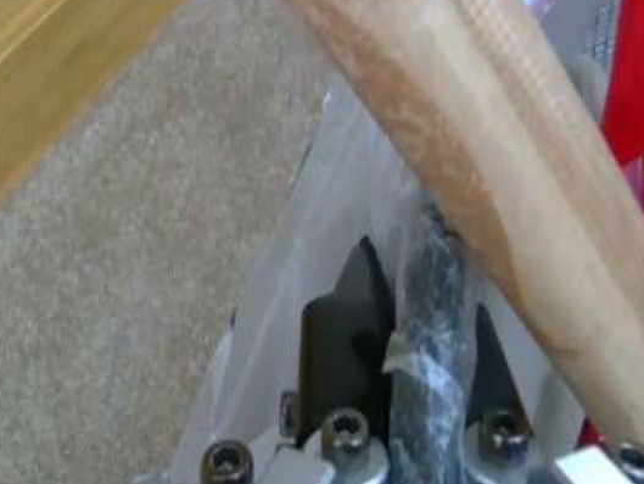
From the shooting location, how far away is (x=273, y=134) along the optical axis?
1.977ft

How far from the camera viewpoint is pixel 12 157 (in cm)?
53.3

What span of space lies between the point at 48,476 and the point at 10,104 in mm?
240

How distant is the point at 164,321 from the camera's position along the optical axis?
1.631 feet

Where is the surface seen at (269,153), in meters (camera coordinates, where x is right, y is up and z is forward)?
(-0.051, 0.064, 0.588)

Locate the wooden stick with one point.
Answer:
[466, 116]

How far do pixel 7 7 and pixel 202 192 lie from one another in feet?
0.651

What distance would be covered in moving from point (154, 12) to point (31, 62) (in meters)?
0.149

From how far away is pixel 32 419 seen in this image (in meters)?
0.452

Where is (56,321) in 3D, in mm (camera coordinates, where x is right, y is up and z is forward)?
(-220, -50, 491)

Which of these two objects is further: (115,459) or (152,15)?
(152,15)

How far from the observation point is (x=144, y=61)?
2.040 feet

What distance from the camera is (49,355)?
47.7cm

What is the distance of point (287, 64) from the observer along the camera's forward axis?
2.139 feet

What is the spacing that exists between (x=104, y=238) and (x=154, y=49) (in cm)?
17.7

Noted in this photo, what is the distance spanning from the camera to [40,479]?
0.433 meters
